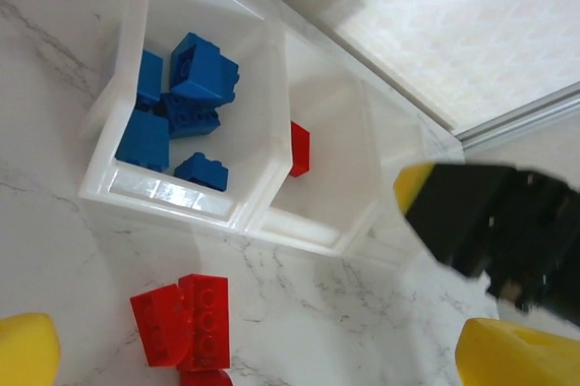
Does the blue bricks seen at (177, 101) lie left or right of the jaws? Going by the photo, left.
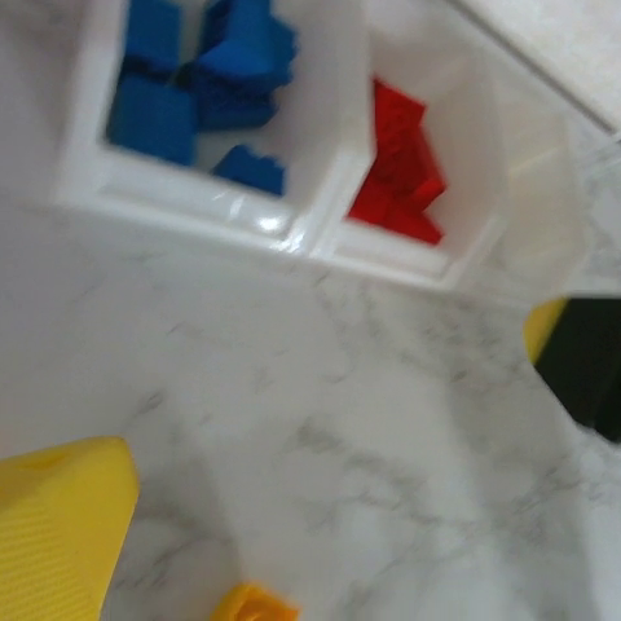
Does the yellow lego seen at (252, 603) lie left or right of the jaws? Going by the photo, left.
